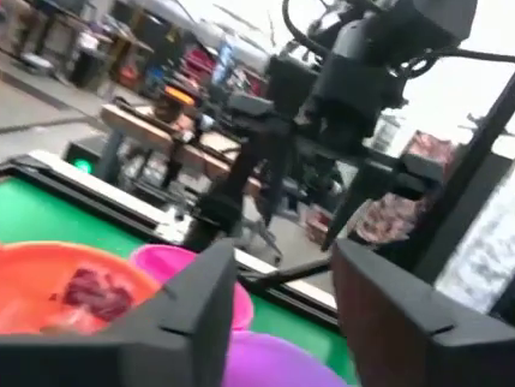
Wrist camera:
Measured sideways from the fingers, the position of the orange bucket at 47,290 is 0.195 m to the left.
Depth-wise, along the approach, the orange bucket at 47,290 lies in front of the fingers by 0.197 m.
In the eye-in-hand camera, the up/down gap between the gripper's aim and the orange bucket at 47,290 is 0.146 m down.
